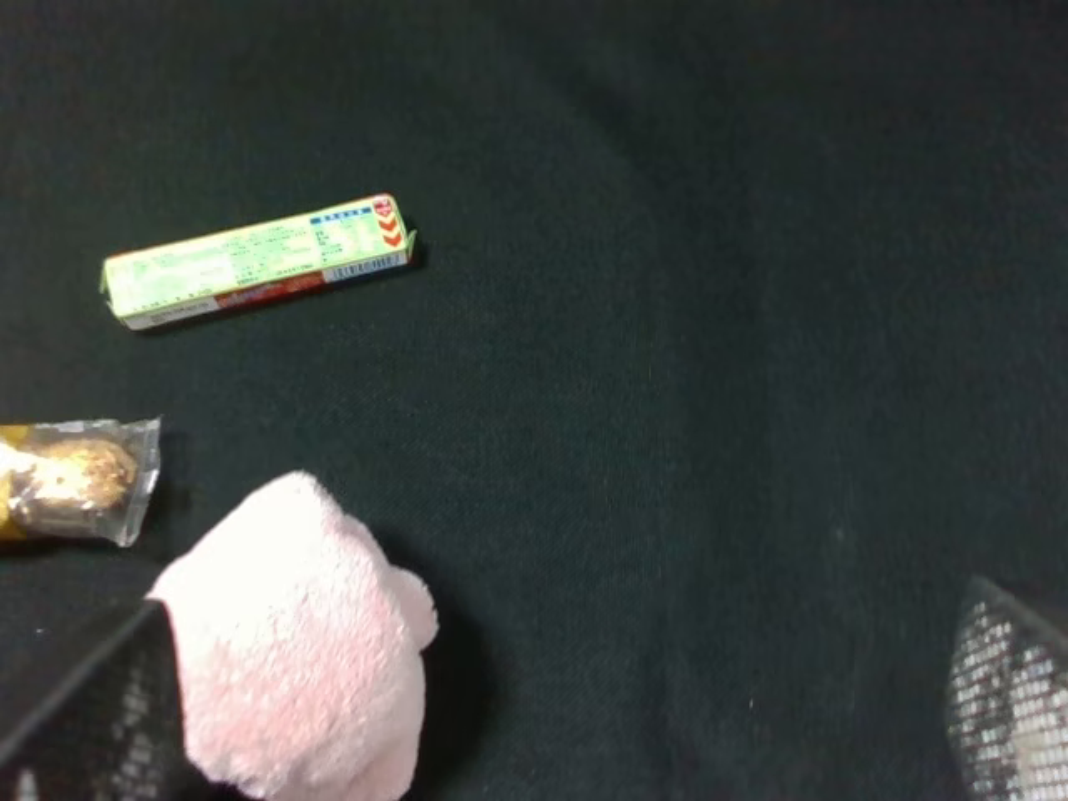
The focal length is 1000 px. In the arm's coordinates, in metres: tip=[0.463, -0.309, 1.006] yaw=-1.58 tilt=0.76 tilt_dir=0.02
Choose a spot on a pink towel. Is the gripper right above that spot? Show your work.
Pink towel: at (302, 633)
Spot straight below the gripper: (561, 753)
Offset right in the picture ≈ -0.084 m
Offset up in the picture ≈ 0.034 m
Picture right, in the arm's axes = (cos(yaw), sin(yaw)) = (cos(-1.58), sin(-1.58)) = (-0.009, -1.000)
Picture up, in the arm's axes = (-sin(yaw), cos(yaw)) = (1.000, -0.009)
Move = offset right * picture right + offset up * picture up = -0.084 * (-0.009, -1.000) + 0.034 * (1.000, -0.009) = (0.035, 0.084) m
New position = tip + move = (0.463, -0.309) + (0.035, 0.084) = (0.498, -0.225) m
Distance to move = sqrt(0.035^2 + 0.084^2) = 0.091 m
Lined up (within 0.02 m)? 0.091 >= 0.02, so no
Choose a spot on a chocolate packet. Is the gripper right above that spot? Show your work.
Chocolate packet: at (75, 479)
Spot straight below the gripper: (561, 753)
Offset right in the picture ≈ -0.187 m
Offset up in the picture ≈ 0.100 m
Picture right, in the arm's axes = (cos(yaw), sin(yaw)) = (cos(-1.58), sin(-1.58)) = (-0.009, -1.000)
Picture up, in the arm's axes = (-sin(yaw), cos(yaw)) = (1.000, -0.009)
Move = offset right * picture right + offset up * picture up = -0.187 * (-0.009, -1.000) + 0.100 * (1.000, -0.009) = (0.102, 0.186) m
New position = tip + move = (0.463, -0.309) + (0.102, 0.186) = (0.565, -0.123) m
Distance to move = sqrt(0.102^2 + 0.186^2) = 0.212 m
Lined up (within 0.02 m)? 0.212 >= 0.02, so no
